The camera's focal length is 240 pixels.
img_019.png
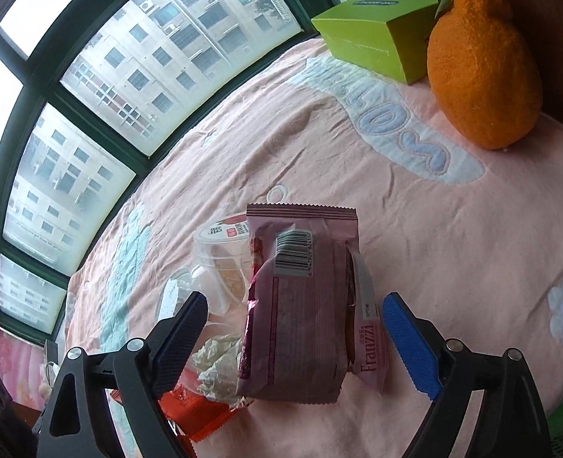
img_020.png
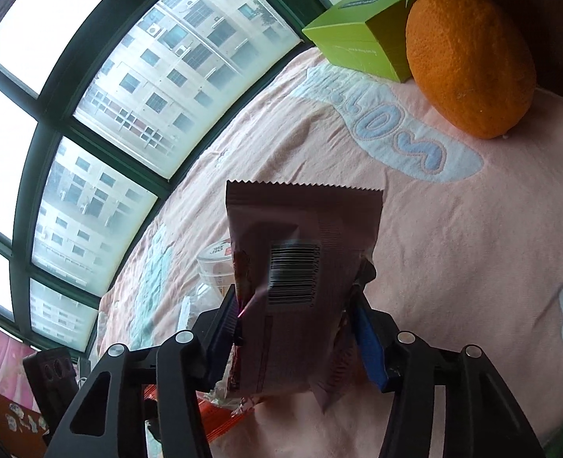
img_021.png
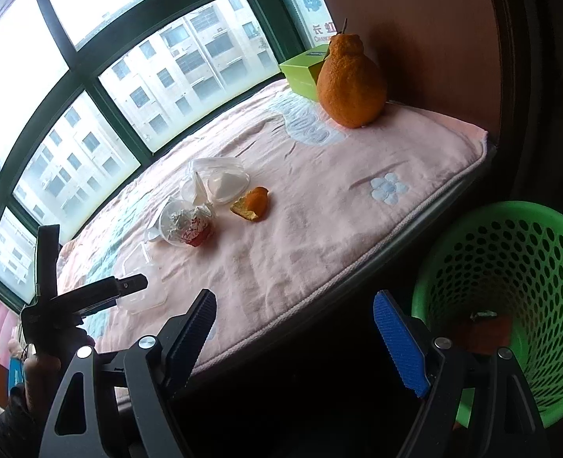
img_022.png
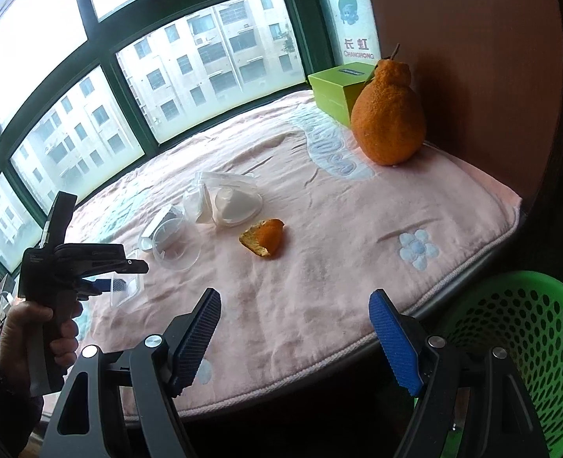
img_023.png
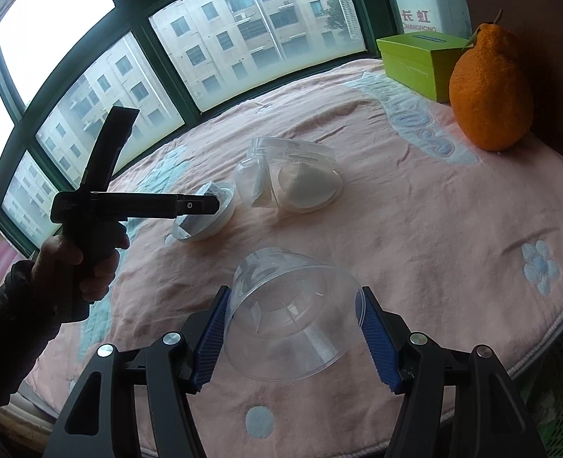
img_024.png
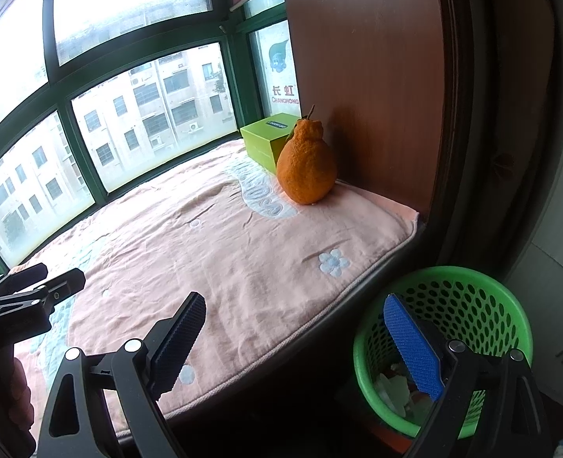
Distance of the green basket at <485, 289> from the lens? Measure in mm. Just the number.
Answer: 273
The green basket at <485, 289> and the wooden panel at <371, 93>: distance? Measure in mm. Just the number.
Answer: 355
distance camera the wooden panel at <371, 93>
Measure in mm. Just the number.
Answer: 298
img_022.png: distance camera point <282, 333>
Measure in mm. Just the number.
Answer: 190
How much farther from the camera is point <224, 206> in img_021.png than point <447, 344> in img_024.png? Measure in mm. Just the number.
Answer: 282
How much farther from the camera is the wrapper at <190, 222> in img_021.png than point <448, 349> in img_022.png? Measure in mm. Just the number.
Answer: 222
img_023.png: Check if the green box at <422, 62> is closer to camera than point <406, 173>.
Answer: Nope.
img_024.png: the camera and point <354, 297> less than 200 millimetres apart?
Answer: Nope.
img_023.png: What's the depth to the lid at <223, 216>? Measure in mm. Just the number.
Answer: 251
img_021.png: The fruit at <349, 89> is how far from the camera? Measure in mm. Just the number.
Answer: 277
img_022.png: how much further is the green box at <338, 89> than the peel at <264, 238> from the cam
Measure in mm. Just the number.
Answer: 116
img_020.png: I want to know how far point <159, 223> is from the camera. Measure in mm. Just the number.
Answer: 584
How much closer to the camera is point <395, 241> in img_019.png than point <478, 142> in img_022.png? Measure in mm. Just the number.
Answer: 53
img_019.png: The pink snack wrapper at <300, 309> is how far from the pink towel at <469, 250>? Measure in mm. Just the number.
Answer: 119
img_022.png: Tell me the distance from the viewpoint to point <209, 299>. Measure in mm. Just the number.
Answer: 104
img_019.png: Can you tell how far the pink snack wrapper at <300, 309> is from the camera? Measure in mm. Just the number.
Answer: 122
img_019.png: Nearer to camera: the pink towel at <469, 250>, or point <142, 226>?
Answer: pink towel at <469, 250>
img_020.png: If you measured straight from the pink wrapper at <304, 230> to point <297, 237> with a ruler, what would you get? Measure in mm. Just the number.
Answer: 4
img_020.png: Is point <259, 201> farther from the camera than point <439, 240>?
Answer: Nope.
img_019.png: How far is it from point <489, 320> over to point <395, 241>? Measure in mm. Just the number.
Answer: 91
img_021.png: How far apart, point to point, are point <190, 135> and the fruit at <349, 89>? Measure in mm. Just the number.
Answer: 579
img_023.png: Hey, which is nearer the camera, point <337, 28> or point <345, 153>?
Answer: point <345, 153>
